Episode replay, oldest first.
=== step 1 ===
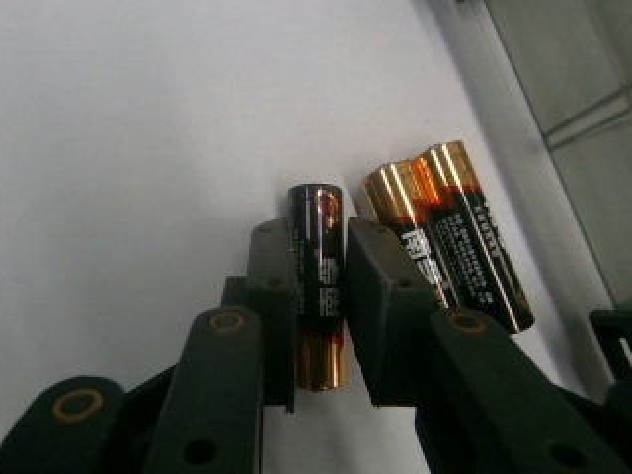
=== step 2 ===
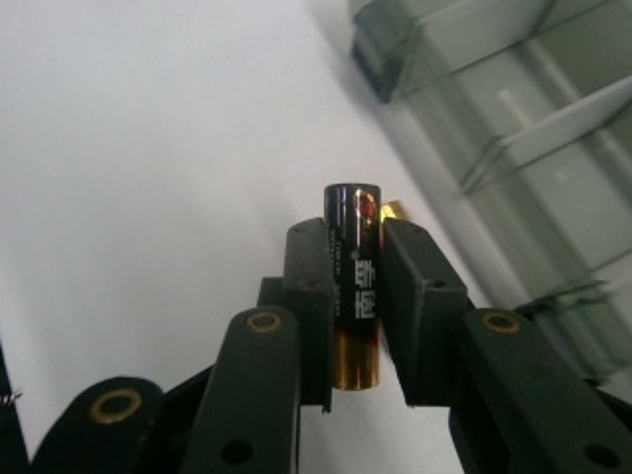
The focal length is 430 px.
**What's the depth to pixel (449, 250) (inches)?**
6.4in.

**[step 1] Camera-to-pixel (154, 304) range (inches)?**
4.4in.

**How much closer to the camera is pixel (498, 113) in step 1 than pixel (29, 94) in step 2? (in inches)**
2.4in.

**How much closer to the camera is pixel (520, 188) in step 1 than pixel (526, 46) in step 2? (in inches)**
2.1in.

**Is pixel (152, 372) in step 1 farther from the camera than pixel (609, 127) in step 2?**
Nope.

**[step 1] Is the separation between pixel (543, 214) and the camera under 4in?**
Nope.

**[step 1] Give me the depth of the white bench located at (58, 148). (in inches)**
4.5in.

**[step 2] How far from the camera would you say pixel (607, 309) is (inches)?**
4.4in.

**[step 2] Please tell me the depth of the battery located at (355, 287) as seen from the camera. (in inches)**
4.0in.

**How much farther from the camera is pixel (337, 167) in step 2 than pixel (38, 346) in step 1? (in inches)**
2.6in.

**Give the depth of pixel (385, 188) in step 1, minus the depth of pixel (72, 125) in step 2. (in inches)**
-2.9in.

